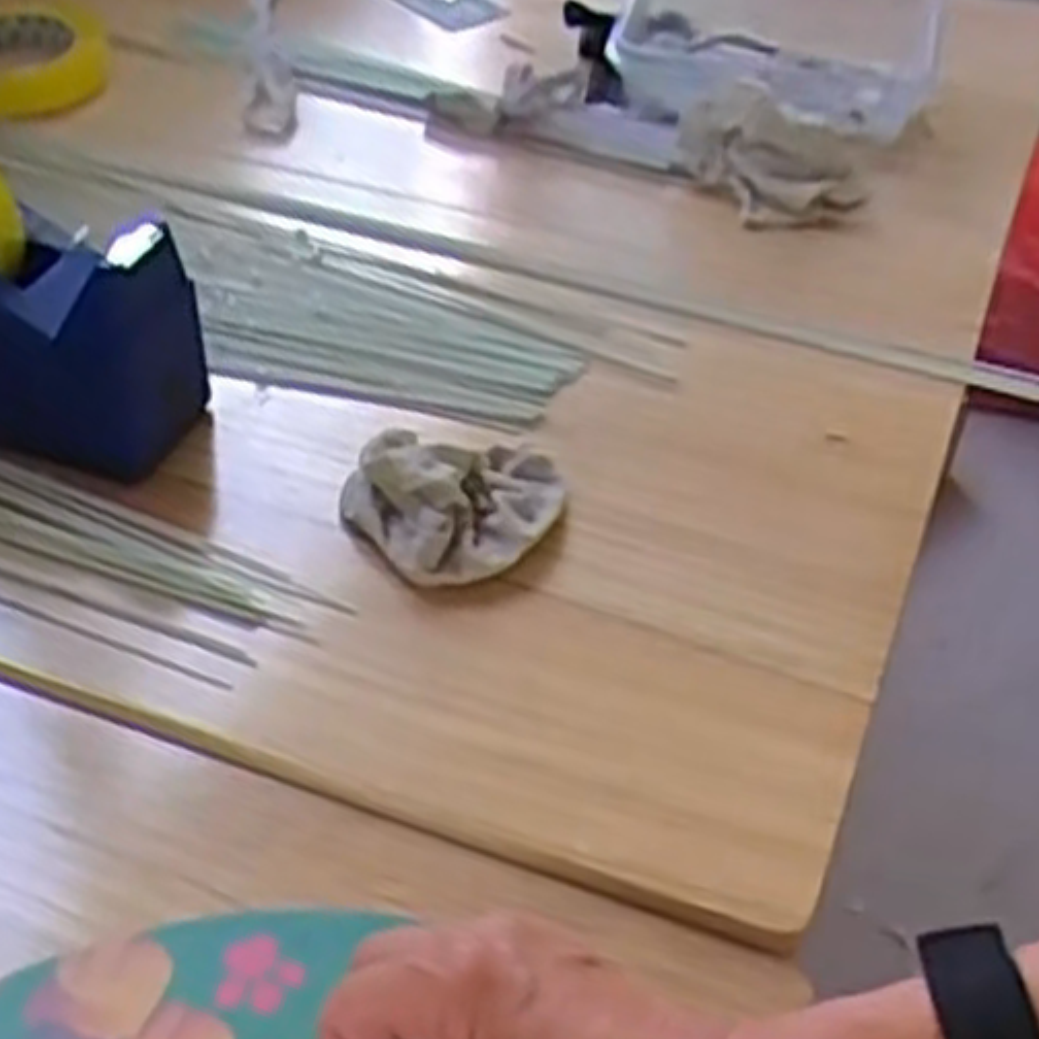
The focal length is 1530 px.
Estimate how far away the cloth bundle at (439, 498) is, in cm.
64.0
